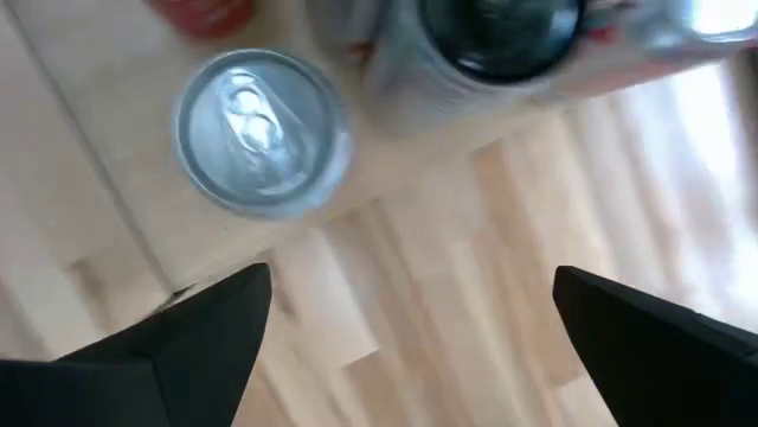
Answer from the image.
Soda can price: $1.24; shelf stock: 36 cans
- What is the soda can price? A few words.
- $1.24 per can
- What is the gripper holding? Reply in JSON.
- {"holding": null}
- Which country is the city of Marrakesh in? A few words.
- Morocco
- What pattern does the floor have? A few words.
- Wood planks in mixed tones
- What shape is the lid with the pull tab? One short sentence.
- The lid is round.
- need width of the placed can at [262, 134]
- 6 cm.
